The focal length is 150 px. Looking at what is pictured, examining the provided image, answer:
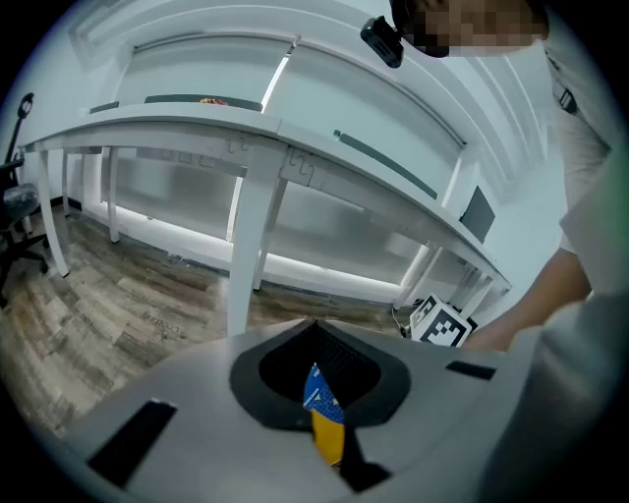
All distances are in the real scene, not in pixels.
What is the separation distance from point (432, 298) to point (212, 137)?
0.42 meters

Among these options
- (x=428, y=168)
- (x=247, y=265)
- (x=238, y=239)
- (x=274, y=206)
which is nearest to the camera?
(x=238, y=239)

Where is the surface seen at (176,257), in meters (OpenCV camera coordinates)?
(-0.968, 0.064, 0.819)

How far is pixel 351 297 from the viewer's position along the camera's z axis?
1169mm

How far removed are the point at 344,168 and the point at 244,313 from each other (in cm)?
37.4

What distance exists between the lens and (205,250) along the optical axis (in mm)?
900

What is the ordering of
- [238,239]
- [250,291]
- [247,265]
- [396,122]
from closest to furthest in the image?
[238,239] < [247,265] < [250,291] < [396,122]

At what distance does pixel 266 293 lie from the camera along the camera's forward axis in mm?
896

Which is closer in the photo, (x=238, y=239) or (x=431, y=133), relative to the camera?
(x=238, y=239)

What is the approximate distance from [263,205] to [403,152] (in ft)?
4.15

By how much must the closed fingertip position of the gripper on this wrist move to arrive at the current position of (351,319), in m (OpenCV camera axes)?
(0.240, 0.427, 0.822)

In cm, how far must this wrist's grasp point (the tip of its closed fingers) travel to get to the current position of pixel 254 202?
20.1

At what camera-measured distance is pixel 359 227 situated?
1.14 meters

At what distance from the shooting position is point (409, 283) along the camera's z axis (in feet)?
3.79

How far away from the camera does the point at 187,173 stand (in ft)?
2.70

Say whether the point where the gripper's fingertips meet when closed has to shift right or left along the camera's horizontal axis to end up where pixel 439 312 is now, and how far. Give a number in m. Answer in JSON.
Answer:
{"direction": "right", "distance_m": 0.155}

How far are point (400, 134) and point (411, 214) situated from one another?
112.5 cm

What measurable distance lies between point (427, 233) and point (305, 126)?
99.2cm

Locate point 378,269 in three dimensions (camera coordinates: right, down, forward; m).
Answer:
(0.607, 0.198, 1.333)

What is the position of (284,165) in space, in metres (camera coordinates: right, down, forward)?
(-0.046, -0.128, 0.208)

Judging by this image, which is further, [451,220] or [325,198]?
[325,198]

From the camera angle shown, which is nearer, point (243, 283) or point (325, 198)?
point (243, 283)

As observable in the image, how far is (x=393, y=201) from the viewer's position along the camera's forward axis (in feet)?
0.83

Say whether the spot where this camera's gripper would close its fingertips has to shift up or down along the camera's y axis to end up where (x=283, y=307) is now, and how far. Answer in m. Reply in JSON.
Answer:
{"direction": "down", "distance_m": 0.296}

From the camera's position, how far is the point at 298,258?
1188mm

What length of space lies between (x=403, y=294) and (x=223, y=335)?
53.35 inches

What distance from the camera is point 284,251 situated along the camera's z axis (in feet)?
3.76
